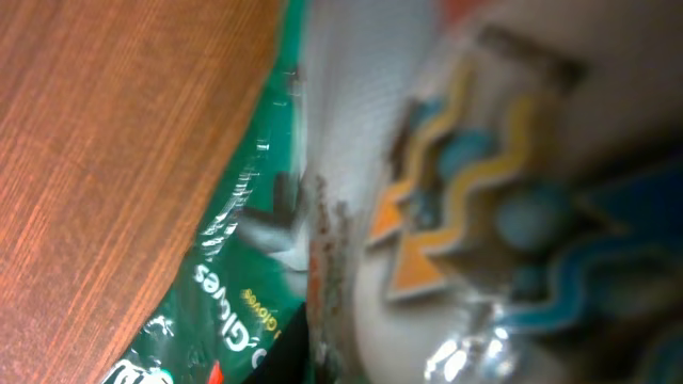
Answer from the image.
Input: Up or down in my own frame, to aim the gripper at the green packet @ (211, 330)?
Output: Down
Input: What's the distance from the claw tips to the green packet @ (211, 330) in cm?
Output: About 8.0 centimeters
